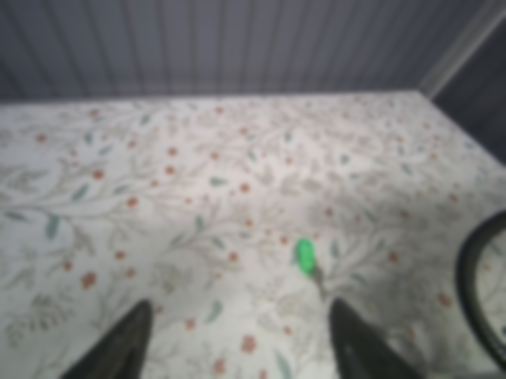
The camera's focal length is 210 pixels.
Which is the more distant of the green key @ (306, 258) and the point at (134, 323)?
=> The green key @ (306, 258).
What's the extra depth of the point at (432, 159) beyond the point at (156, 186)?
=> 16.3 cm.
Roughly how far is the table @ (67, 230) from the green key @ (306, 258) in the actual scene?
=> 32.2 cm.
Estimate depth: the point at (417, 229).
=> 37.2 cm.
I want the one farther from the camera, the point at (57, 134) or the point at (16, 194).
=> The point at (57, 134).
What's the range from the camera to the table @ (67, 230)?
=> 26.4 cm.
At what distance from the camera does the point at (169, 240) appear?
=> 28.2 cm.
